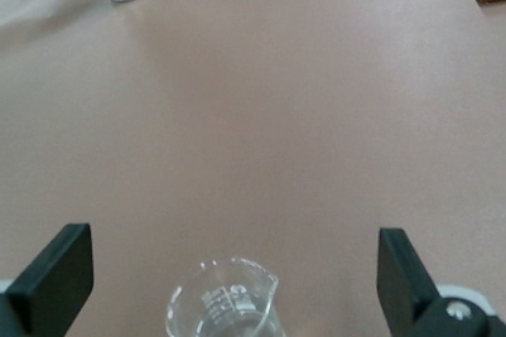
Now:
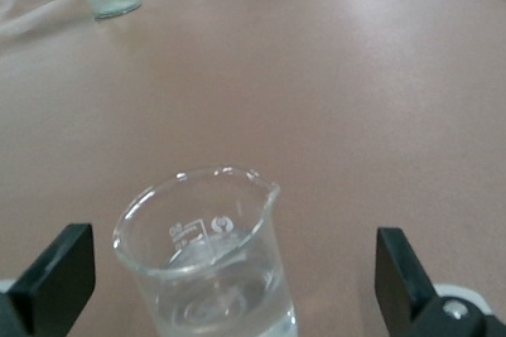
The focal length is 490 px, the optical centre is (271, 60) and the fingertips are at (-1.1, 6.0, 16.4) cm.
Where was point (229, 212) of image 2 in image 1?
[243, 283]
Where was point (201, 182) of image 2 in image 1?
[221, 267]
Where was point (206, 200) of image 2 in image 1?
[225, 279]
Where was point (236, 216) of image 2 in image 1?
[248, 287]
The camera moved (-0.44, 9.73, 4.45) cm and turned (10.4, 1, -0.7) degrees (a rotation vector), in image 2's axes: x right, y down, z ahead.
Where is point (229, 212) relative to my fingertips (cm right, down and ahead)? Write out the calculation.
In image 1: (243, 283)
Lens distortion: small
Corrected for the turn = (243, 283) rotated by (-10.4, -1, 0.7) degrees = (227, 401)
Parallax in y = 401 - 212 = 189 px
Pixels from centre = 401 - 60 = 341 px
Depth = (focal length · move down - pixels from centre · move ahead) / parallax = (490 · 9.73 - 341 · 4.45) / 189 = (4767.7 - 1517.45) / 189 = 3250.25 / 189 = 17.2 cm
Right of the camera = (x - centre x) · depth / focal length = (229 - 271) · 17.2 / 490 = -1.5 cm
Down from the camera = (y - centre y) · depth / focal length = (212 - 60) · 17.2 / 490 = 5.3 cm
Offset = (right, down, depth) - fingertips = (-1.5, 5.3, 17.2) - (-1.1, 6.0, 16.4) = (-0.4, -0.7, 0.8) cm
If I closed now, would that point be between the fingertips? maybe
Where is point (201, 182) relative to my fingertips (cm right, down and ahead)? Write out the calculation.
In image 1: (221, 267)
Lens distortion: small
Corrected for the turn = (221, 267) rotated by (-10.4, -1, 0.7) degrees = (203, 382)
Parallax in y = 382 - 182 = 200 px
Pixels from centre = 382 - 60 = 322 px
Depth = (focal length · move down - pixels from centre · move ahead) / parallax = (490 · 9.73 - 322 · 4.45) / 200 = (4767.7 - 1432.9) / 200 = 3334.8 / 200 = 16.7 cm
Right of the camera = (x - centre x) · depth / focal length = (201 - 271) · 16.7 / 490 = -2.4 cm
Down from the camera = (y - centre y) · depth / focal length = (182 - 60) · 16.7 / 490 = 4.2 cm
Offset = (right, down, depth) - fingertips = (-2.4, 4.2, 16.7) - (-1.1, 6.0, 16.4) = (-1.3, -1.8, 0.3) cm
If I closed now, would that point be between the fingertips? maybe
